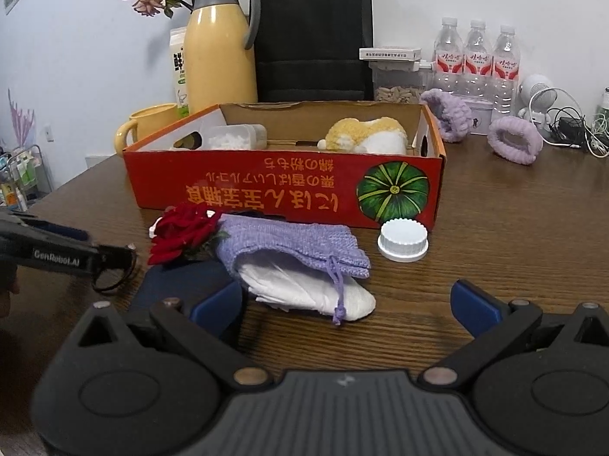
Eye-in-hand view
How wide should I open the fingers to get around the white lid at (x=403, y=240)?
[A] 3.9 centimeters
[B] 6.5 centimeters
A
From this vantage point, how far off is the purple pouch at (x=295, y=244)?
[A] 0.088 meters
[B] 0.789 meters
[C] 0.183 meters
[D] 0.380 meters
C
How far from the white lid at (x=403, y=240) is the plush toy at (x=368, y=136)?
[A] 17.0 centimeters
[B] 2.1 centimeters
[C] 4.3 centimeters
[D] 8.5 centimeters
A
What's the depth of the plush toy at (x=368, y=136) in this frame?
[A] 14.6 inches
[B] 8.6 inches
A
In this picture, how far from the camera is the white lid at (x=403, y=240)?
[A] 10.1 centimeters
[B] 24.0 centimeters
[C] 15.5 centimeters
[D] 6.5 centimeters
B
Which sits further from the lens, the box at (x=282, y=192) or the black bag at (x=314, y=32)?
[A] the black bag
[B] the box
A
